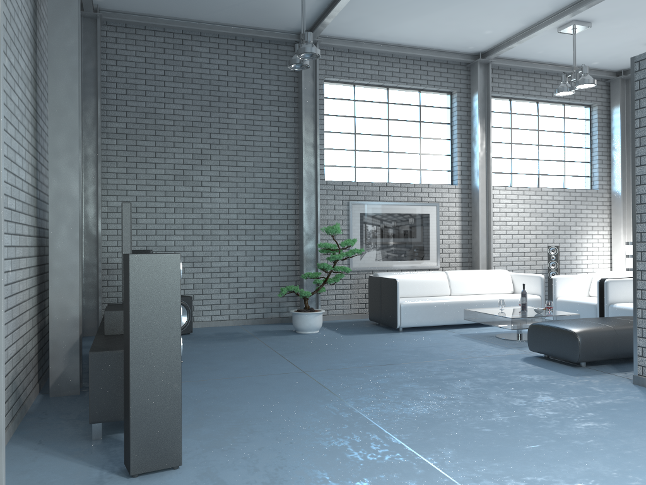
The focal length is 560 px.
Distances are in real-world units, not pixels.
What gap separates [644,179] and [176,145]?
17.8 ft

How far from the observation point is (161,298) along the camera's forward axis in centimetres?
267

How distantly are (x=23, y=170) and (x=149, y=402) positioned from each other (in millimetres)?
1938

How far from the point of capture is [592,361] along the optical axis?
4.84 meters

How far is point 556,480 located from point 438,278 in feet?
17.3

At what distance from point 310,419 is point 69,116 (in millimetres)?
2754

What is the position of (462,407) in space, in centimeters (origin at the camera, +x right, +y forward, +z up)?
(92, 371, -109)

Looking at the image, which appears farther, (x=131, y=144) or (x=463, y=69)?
(x=463, y=69)

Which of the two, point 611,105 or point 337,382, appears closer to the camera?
point 337,382

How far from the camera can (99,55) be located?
22.3ft

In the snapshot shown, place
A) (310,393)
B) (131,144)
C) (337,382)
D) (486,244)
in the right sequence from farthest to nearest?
(486,244) → (131,144) → (337,382) → (310,393)

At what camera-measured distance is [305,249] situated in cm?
761

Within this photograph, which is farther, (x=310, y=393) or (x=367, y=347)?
(x=367, y=347)

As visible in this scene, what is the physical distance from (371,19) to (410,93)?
5.62 feet

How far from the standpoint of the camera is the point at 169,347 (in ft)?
8.81

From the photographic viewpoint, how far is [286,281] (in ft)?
25.7

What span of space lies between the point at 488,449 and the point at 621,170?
8062mm

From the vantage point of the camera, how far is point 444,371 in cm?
478

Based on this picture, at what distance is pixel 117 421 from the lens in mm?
3461

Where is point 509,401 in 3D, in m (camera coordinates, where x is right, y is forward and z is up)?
(1.28, 3.84, -1.09)

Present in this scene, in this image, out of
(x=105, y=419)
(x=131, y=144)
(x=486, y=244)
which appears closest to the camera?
(x=105, y=419)

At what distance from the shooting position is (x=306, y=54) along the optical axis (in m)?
6.16

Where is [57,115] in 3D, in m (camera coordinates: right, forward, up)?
(-1.93, 4.06, 0.92)
